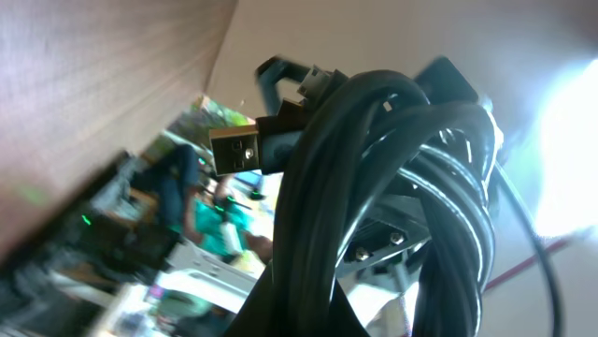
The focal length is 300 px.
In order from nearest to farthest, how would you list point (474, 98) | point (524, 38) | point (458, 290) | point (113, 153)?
point (458, 290) < point (474, 98) < point (113, 153) < point (524, 38)

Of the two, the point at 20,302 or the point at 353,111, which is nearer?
the point at 353,111

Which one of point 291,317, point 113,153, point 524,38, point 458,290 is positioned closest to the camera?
point 291,317

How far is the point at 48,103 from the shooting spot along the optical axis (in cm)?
28.9

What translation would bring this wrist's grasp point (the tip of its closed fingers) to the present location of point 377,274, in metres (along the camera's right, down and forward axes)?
(0.079, 0.071, 0.206)

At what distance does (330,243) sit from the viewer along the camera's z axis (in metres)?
0.07

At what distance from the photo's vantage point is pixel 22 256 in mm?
368

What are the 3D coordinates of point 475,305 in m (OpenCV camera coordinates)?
(0.056, 0.043, 0.096)

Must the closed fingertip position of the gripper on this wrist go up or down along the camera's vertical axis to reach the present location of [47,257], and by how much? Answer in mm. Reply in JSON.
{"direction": "down", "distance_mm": 80}

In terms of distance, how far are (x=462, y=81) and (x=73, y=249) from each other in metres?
0.51

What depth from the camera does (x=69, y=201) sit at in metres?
0.43

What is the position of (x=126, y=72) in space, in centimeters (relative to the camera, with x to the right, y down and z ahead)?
(-22.9, -12.8, 39.8)

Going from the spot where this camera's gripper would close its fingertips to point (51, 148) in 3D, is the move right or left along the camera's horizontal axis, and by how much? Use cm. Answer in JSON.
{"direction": "left", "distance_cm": 27.2}

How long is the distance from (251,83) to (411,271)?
0.69 metres

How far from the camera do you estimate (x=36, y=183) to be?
13.24 inches

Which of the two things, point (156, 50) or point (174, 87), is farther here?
point (174, 87)

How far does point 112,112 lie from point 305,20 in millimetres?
493

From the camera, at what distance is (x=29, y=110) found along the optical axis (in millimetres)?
272

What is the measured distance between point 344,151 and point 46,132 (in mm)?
360

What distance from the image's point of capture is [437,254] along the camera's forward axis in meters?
0.10

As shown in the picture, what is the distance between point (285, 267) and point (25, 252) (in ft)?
1.51

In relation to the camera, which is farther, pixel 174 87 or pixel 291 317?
pixel 174 87

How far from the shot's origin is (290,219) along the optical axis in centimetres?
6.7

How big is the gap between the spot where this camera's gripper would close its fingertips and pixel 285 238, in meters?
0.03

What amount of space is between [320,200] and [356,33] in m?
0.74

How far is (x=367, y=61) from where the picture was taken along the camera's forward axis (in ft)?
2.48

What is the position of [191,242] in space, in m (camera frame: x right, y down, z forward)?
(-0.168, 0.113, 0.466)
